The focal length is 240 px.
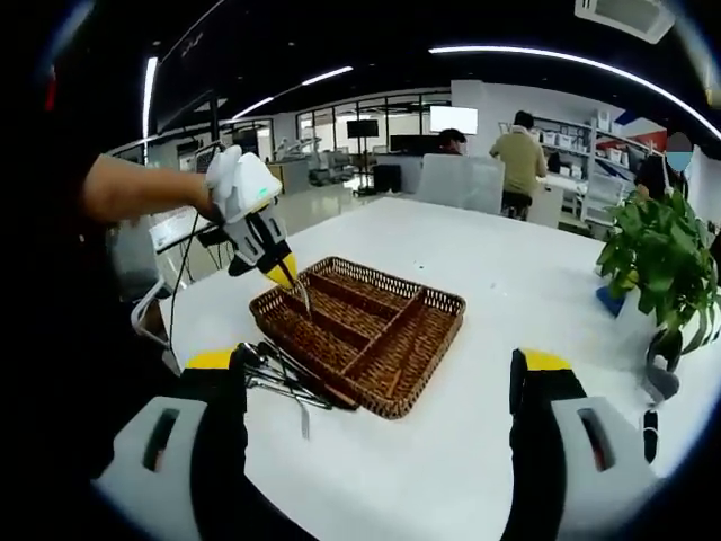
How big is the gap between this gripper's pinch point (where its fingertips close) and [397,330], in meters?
0.289

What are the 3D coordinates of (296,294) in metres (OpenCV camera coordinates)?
(-0.171, 0.097, 0.510)

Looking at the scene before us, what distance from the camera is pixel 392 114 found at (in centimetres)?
563.1

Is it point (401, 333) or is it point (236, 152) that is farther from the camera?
point (401, 333)

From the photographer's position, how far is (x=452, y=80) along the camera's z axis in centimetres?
454.4

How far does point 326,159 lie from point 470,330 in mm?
5817

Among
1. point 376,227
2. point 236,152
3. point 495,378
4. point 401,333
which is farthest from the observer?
point 376,227

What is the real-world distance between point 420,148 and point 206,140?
5.814 m

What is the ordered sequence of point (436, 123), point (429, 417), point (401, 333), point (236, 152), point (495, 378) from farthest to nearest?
point (436, 123), point (401, 333), point (495, 378), point (429, 417), point (236, 152)

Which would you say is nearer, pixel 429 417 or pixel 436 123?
pixel 429 417

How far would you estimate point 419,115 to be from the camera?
5.316 metres

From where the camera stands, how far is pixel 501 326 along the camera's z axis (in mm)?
405

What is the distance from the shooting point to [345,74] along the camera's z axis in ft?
15.305

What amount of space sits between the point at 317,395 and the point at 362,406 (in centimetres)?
7.0

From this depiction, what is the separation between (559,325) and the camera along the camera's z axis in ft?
1.224

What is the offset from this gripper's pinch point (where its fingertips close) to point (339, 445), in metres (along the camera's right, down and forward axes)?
(-0.055, 0.195, 0.102)

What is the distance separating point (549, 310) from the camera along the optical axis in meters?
0.419

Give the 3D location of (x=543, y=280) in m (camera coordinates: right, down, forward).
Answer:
(0.461, 0.078, 0.524)

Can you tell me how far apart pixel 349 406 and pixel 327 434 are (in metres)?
0.056

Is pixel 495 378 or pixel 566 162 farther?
pixel 566 162

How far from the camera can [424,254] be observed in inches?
27.31

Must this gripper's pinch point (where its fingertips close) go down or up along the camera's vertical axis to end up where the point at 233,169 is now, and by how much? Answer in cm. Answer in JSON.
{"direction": "up", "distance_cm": 13.6}

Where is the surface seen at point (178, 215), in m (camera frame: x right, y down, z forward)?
(-0.814, -0.148, 0.743)

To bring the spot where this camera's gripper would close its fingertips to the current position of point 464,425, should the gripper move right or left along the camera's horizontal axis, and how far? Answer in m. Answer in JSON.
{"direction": "right", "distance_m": 0.112}

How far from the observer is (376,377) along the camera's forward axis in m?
0.330

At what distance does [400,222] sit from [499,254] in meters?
0.410

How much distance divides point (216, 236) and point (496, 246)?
760 mm
